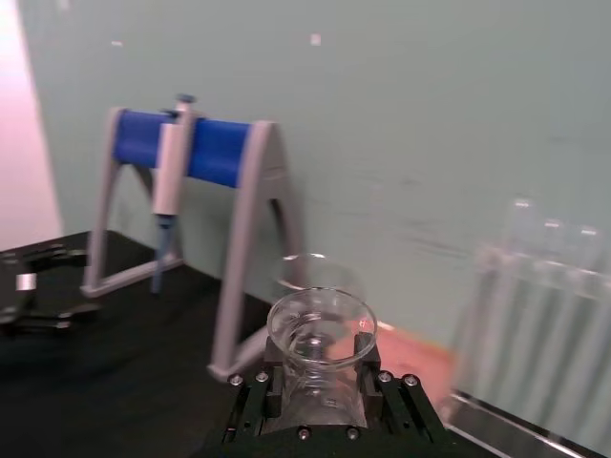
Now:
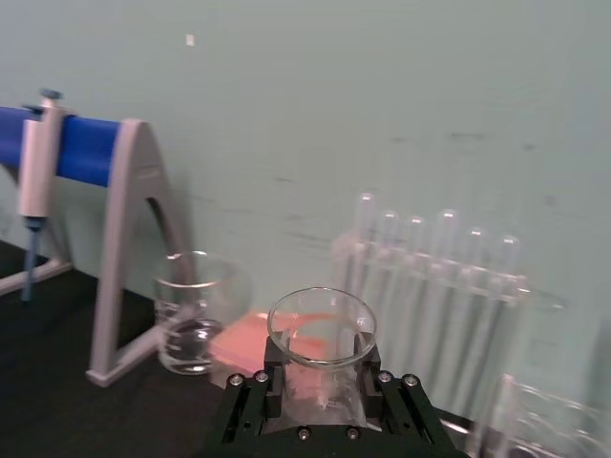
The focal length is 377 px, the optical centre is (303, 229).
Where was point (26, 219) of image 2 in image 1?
[157, 217]
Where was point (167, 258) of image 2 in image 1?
[283, 258]
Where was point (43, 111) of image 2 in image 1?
[178, 114]
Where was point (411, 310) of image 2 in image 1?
[566, 335]
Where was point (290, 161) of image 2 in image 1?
[422, 162]
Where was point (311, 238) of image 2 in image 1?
[441, 245]
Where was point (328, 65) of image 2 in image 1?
[477, 55]
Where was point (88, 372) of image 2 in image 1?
[209, 366]
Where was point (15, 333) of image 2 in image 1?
[142, 323]
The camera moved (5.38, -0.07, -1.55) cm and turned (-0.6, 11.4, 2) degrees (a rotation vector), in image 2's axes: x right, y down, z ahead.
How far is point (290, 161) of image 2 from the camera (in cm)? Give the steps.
In image 1: (422, 162)
Lens distortion: small
Corrected for the turn = (422, 162) rotated by (0.6, -11.4, -2) degrees = (341, 158)
Disparity in x = 341 - 290 = 51 px
Pixels from centre = 341 - 303 = 38 px
Depth = (focal length * move right - pixels from centre * move ahead) / disparity = (377 * 5.38 - 38 * (-1.55)) / 51 = (2028.26 - (-58.9)) / 51 = 2087.16 / 51 = 40.9 cm
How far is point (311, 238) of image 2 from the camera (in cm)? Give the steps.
In image 1: (441, 245)
Lens distortion: small
Corrected for the turn = (441, 245) rotated by (0.6, -11.4, -2) degrees = (361, 237)
Disparity in x = 361 - 311 = 50 px
Pixels from centre = 361 - 303 = 58 px
Depth = (focal length * move right - pixels from centre * move ahead) / disparity = (377 * 5.38 - 58 * (-1.55)) / 50 = (2028.26 - (-89.9)) / 50 = 2118.16 / 50 = 42.4 cm
